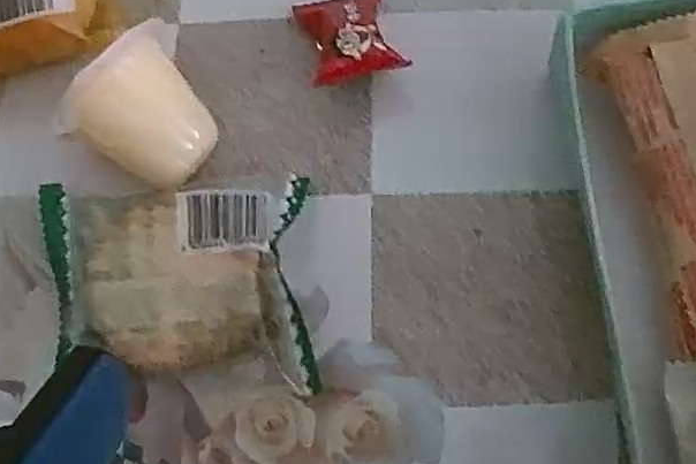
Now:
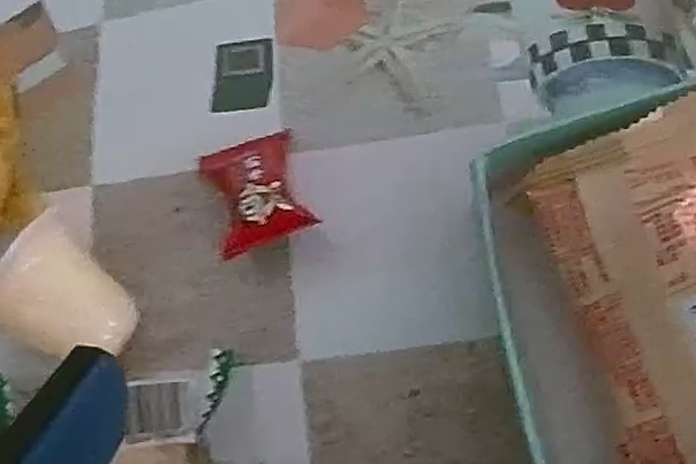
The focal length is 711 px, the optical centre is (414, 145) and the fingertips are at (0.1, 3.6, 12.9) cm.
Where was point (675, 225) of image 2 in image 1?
out of view
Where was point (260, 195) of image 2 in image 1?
[357, 33]
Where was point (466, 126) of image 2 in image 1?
[542, 8]
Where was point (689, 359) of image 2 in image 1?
out of view
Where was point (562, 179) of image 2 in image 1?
[635, 47]
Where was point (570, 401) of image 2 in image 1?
[630, 241]
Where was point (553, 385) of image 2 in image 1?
[614, 228]
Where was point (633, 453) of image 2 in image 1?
[685, 292]
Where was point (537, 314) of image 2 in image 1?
[604, 163]
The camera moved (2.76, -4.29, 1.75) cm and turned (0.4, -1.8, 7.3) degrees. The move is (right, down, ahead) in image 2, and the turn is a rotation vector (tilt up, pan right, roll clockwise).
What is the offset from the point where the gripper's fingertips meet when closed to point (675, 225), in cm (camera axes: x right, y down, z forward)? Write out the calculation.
In image 1: out of view, so can't triangulate
Depth ≈ 14.6 cm
Right of the camera ≈ 5.7 cm
Down from the camera ≈ 1.7 cm
Offset = (right, down, depth) - fingertips = (5.7, 1.7, 14.6) - (0.1, 3.6, 12.9) = (5.6, -1.9, 1.7) cm
Would the fingertips close on that exact spot? no
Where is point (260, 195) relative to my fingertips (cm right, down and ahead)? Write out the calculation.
In image 1: (357, 33)
Lens distortion: small
With the camera's turn undone = (357, 33) rotated by (-0.4, 1.8, -7.3) degrees = (366, 45)
Parallax in y = 45 - 195 = -150 px
Pixels from centre = 45 - 145 = -100 px
Depth = (focal length × move down - pixels from centre × move ahead) / parallax = (711 × (-4.29) - (-100) × 1.75) / (-150) = (-3050.19 - (-175)) / (-150) = -2875.19 / (-150) = 19.2 cm
Right of the camera = (x - centre x) × depth / focal length = (260 - 414) × 19.2 / 711 = -4.2 cm
Down from the camera = (y - centre y) × depth / focal length = (195 - 145) × 19.2 / 711 = 1.4 cm
Offset = (right, down, depth) - fingertips = (-4.2, 1.4, 19.2) - (0.1, 3.6, 12.9) = (-4.3, -2.2, 6.3) cm
Would the fingertips close on that exact spot? no
